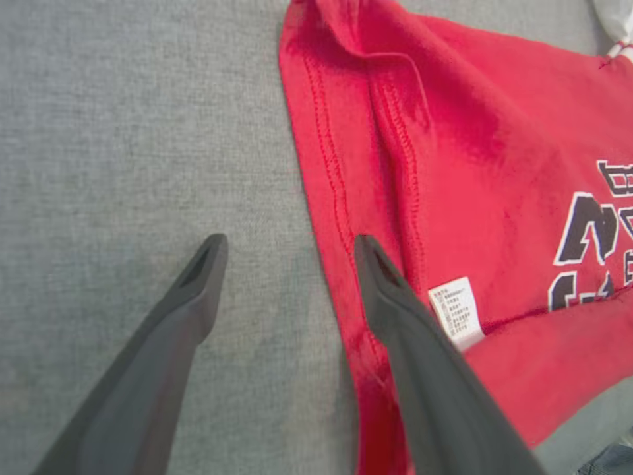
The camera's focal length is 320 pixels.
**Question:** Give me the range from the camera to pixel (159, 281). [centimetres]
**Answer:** I'd estimate 10.2 cm.

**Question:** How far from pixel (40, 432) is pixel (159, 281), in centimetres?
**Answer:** Approximately 5.5 cm.

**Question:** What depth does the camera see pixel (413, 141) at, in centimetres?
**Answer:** I'd say 14.2 cm.

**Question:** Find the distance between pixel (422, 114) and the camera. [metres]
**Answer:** About 0.147 m from the camera.

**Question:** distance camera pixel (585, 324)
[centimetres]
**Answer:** Looks like 19.7 cm.

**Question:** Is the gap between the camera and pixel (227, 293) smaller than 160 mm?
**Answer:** Yes.

